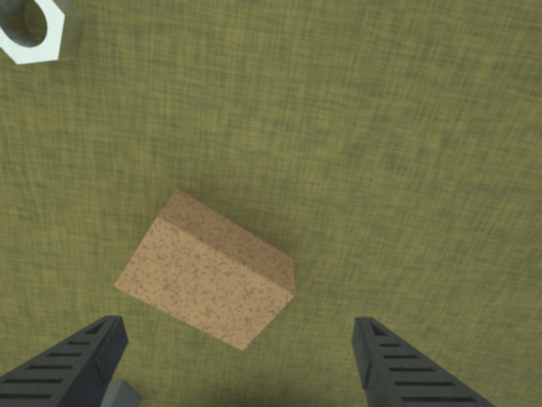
TCP to the nut along tool axis: 88 millimeters
the box seen at <209, 272> left-right relation to gripper: left
lateral correction for the surface at <47, 139>: left
the nut left/right from fingers: left 82 millimeters
